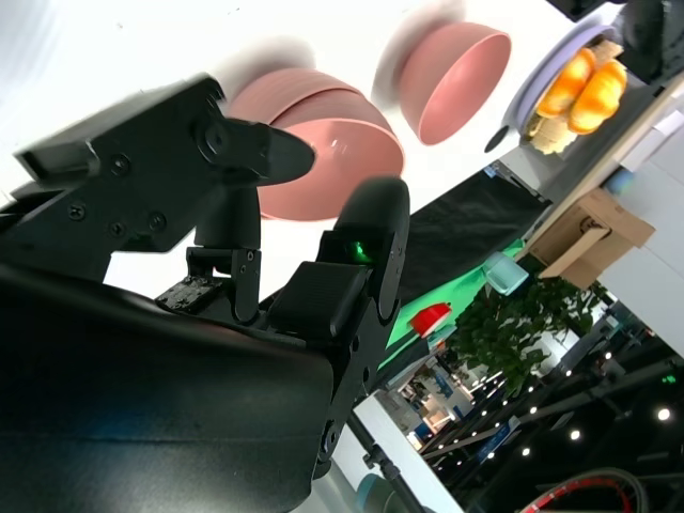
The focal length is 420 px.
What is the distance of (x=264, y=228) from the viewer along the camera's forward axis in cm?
45.1

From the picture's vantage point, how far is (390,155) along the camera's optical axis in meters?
0.33

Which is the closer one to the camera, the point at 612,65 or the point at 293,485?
the point at 293,485

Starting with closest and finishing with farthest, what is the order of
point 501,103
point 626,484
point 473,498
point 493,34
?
point 493,34
point 501,103
point 626,484
point 473,498

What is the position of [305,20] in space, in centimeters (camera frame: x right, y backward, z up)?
(-2.7, -28.5, 16.2)

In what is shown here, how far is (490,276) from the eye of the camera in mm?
1028

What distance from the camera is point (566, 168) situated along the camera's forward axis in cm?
191.8

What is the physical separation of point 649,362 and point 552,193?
4.78 metres

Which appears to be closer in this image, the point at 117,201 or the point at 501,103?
the point at 117,201

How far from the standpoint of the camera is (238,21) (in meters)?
0.25

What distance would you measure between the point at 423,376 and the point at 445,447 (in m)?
1.33

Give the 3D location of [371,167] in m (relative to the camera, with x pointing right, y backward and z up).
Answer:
(0.022, -0.349, 0.076)

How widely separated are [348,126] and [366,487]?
1270 mm

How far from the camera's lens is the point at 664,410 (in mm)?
4826

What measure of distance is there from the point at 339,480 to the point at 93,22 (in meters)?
1.67

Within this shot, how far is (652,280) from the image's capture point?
214.7 cm

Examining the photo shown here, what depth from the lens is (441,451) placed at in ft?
23.73

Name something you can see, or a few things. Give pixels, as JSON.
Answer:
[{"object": "single pink bowl", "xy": [454, 80]}]
